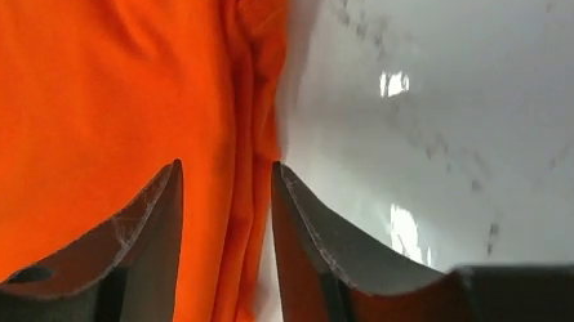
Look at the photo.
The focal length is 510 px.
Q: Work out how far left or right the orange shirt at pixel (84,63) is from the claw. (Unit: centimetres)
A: left: 5.2
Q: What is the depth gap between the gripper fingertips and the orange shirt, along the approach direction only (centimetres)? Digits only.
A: 5.0
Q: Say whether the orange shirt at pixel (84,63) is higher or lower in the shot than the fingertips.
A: higher
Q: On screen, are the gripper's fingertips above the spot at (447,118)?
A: no
